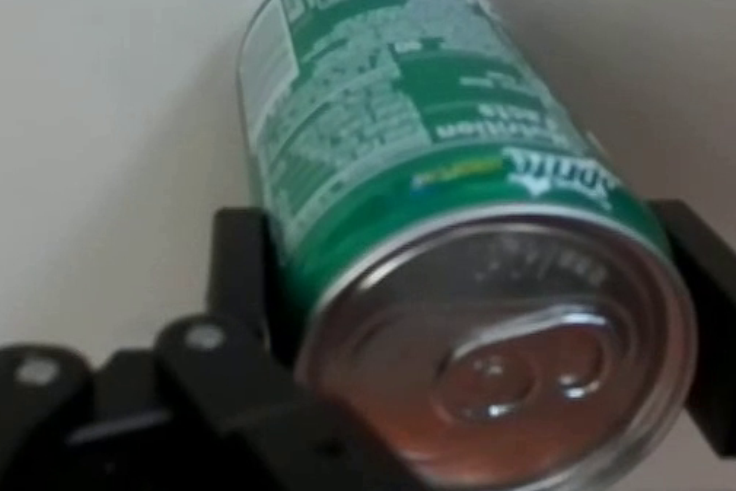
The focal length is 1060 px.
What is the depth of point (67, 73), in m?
0.23
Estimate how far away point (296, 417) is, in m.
0.10
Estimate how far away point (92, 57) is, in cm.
22.4
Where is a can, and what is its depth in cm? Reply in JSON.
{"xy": [483, 281], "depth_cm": 13.6}
